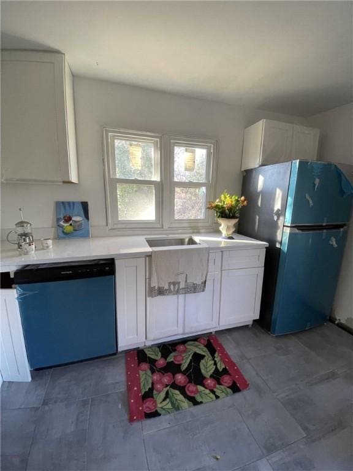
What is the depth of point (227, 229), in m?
2.08
